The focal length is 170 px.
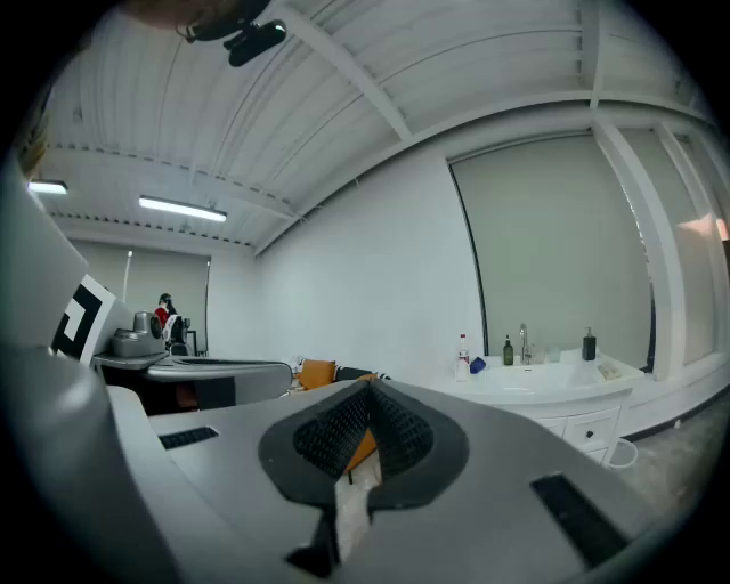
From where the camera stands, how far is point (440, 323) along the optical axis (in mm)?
1273

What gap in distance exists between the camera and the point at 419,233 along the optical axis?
145.1 centimetres

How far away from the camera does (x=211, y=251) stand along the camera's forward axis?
3004mm

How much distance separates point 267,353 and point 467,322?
3.642 m

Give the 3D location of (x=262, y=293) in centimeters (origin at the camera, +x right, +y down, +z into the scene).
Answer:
(-235.7, 4.7, 356.7)

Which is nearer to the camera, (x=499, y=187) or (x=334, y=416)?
(x=334, y=416)

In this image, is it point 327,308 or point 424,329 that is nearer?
point 424,329

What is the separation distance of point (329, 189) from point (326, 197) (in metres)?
0.352

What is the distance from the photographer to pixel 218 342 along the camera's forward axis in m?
2.806

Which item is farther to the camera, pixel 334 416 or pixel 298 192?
pixel 298 192

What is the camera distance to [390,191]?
5.512ft

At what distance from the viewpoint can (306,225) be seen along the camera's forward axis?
2.641m

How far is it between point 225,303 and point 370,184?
3.631m

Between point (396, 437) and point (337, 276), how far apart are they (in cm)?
203.3

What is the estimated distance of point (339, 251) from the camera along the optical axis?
2.071 metres

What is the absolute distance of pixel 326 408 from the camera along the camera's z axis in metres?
0.067

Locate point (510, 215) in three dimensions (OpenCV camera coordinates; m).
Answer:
(1.205, -0.644, 1.130)
